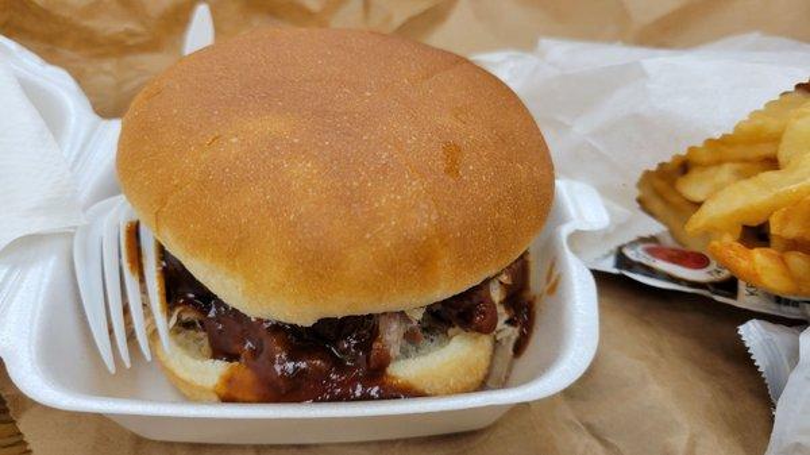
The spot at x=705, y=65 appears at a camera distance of 17 in.
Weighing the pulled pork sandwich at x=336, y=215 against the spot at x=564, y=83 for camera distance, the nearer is the pulled pork sandwich at x=336, y=215.
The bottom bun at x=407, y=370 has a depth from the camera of 12 in.
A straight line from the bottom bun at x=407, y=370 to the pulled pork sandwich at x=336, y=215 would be 2 in long.
